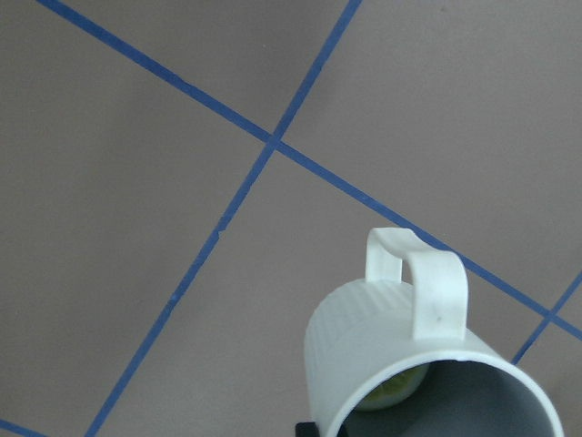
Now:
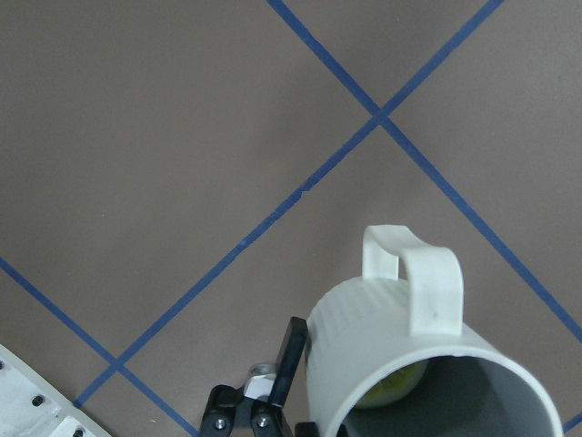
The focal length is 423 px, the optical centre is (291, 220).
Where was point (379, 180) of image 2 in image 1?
[290, 202]
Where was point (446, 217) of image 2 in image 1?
[361, 218]
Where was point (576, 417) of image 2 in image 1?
[518, 356]
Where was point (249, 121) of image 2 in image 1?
[144, 178]
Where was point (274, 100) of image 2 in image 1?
[163, 152]
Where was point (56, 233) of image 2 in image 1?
out of view
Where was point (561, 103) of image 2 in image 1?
[435, 89]
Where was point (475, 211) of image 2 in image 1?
[385, 206]
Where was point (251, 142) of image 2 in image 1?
[152, 198]
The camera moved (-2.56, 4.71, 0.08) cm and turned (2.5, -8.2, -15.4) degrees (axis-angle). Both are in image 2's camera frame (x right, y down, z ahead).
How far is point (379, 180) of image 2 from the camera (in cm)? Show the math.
Match in image 1: (290, 202)
Lens distortion: small
Without the rotation = (290, 202) rotated by (-2.5, 8.2, 15.4) degrees = (353, 229)
Shift in y = 229 - 180 = 49 px
Pixels from centre = 229 - 220 = 9 px
Depth = (focal length * move down - pixels from centre * move ahead) / shift = (423 * 4.71 - 9 * 0.08) / 49 = (1992.33 - 0.72) / 49 = 1991.61 / 49 = 40.6 cm
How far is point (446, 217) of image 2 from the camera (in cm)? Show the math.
Match in image 1: (361, 218)
Lens distortion: small
Without the rotation = (361, 218) rotated by (-2.5, 8.2, 15.4) degrees = (420, 264)
Shift in y = 264 - 217 = 47 px
Pixels from centre = 264 - 220 = 44 px
Depth = (focal length * move down - pixels from centre * move ahead) / shift = (423 * 4.71 - 44 * 0.08) / 47 = (1992.33 - 3.52) / 47 = 1988.81 / 47 = 42.3 cm
